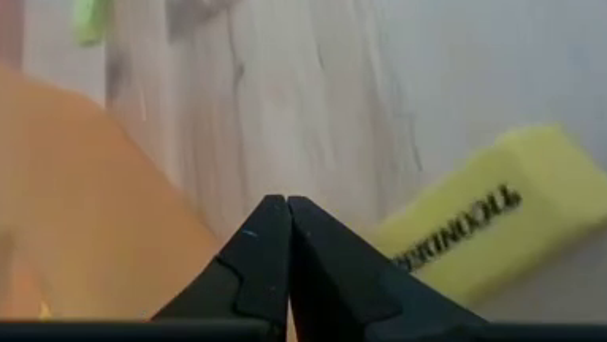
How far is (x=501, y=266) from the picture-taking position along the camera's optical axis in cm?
10.6

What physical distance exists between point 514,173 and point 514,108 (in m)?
0.014

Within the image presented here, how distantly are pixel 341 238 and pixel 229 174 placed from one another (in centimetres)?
8.1

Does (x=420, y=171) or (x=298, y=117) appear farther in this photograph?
(x=298, y=117)

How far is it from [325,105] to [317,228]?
5.8 cm

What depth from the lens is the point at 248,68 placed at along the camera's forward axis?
15.9 centimetres

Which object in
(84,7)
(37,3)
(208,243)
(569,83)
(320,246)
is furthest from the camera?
(37,3)

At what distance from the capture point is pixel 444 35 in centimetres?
12.1

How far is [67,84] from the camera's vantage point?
0.234 metres

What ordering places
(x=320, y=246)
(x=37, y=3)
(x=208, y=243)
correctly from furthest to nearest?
(x=37, y=3) → (x=208, y=243) → (x=320, y=246)

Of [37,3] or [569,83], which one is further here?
[37,3]

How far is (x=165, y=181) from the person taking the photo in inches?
7.01

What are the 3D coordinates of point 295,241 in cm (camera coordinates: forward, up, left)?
(8.8, -1.2, 0.2)

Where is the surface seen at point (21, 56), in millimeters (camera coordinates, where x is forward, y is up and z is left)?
(277, 66, 164)

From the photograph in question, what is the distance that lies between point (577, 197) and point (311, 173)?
6.2 cm

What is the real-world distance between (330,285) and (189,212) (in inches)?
4.12

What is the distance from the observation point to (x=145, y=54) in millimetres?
196

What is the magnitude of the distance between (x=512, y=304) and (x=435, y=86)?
1.90 inches

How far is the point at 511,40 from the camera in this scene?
111mm

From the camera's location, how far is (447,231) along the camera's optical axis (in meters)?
0.113

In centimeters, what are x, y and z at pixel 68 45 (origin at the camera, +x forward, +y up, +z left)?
(23.8, 6.2, 11.6)

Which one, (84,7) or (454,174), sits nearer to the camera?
(454,174)

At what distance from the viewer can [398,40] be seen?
12.8 centimetres
